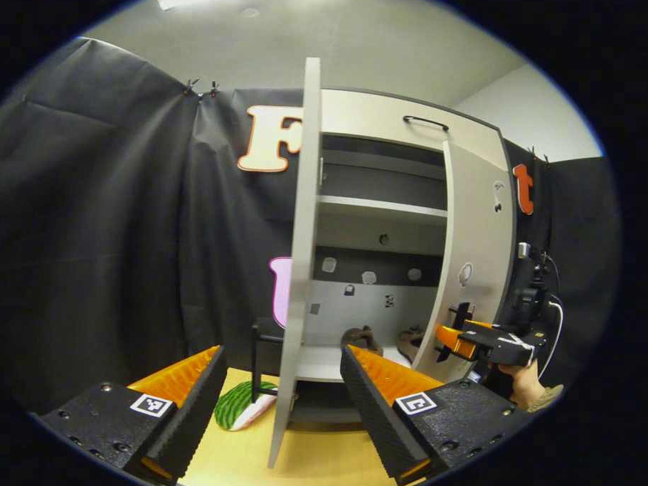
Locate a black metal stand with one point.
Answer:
(257, 353)

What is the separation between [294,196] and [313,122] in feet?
1.714

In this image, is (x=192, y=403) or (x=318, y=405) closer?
(x=192, y=403)

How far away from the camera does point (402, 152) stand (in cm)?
45.5

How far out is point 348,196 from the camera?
0.665 m

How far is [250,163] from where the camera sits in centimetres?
67.3

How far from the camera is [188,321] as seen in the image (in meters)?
0.632

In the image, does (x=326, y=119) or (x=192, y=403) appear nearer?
(x=192, y=403)

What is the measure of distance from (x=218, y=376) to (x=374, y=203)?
0.400 m

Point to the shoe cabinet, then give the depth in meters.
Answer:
[397,125], 0.407 meters

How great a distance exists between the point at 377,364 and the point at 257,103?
36.00 inches

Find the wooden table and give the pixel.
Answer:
(326, 460)

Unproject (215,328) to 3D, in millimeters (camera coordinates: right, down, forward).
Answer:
(-373, 345, 680)

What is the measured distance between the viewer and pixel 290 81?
68.5 centimetres

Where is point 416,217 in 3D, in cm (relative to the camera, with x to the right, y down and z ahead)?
(21.3, -6.6, 48.8)

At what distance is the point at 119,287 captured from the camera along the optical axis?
37.1cm

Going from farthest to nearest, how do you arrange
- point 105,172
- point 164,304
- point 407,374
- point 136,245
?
point 164,304 → point 136,245 → point 105,172 → point 407,374

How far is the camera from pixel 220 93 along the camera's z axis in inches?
25.51

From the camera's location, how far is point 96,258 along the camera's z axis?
0.306 m

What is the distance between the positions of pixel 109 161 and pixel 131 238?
0.770ft
